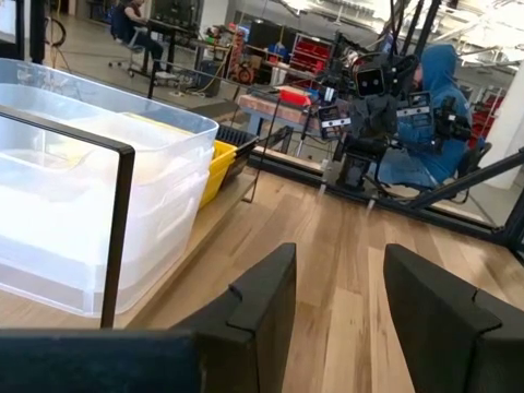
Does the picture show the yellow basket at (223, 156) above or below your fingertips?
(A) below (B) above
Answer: (B)
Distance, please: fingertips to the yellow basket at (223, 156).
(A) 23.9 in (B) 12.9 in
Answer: (B)
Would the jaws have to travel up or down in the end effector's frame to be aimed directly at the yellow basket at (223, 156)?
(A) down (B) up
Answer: (A)
